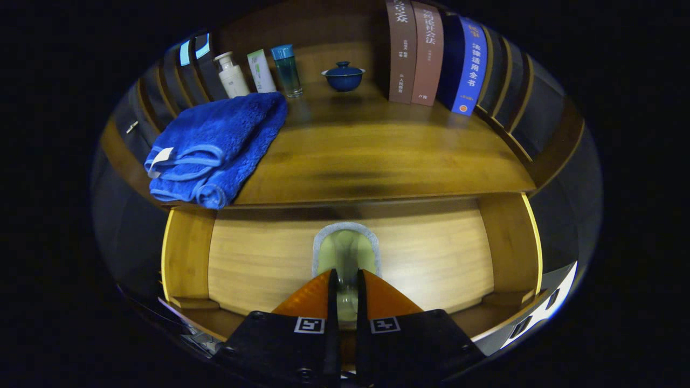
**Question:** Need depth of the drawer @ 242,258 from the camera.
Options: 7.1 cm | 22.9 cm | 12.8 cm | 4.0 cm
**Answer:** 22.9 cm

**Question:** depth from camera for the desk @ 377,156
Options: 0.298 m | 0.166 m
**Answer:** 0.166 m

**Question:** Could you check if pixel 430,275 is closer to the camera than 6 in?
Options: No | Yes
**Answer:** No

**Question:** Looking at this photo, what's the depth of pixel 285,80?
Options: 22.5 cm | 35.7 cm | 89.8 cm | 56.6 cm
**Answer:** 22.5 cm

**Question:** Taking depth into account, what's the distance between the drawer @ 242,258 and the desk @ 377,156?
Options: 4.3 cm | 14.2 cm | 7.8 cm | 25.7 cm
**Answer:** 25.7 cm

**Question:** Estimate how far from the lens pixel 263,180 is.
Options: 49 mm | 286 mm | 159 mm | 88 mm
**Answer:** 159 mm

